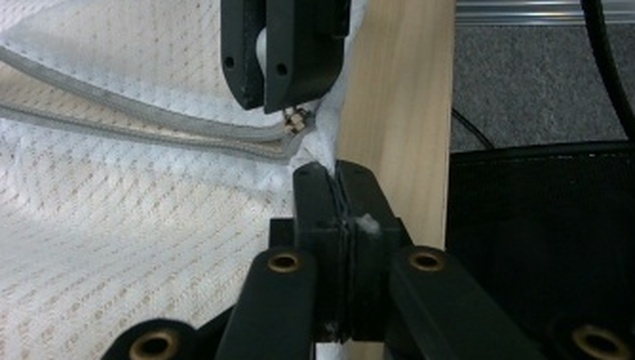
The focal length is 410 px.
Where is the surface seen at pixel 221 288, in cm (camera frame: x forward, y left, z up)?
(11.2, 2.6, -3.0)

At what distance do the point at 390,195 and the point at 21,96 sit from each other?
0.161 metres

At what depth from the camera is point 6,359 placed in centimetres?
11.0

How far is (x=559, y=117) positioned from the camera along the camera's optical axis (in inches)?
30.91

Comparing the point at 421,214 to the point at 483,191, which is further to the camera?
the point at 483,191

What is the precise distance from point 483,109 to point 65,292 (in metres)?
0.820

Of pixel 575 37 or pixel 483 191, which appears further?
pixel 575 37

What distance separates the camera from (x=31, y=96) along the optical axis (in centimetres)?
16.9

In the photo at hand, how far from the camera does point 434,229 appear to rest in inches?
4.62

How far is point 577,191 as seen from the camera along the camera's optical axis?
0.787ft

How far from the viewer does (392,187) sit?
126mm

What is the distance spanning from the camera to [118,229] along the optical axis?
0.429 feet

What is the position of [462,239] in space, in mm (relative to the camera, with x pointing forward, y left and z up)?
(183, -63, -25)

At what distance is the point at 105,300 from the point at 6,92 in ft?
0.394

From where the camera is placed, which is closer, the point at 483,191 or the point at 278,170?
the point at 278,170

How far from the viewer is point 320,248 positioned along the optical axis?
0.075 metres

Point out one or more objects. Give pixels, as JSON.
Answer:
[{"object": "white mesh bag", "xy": [37, 223]}]

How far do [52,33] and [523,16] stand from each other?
960 mm
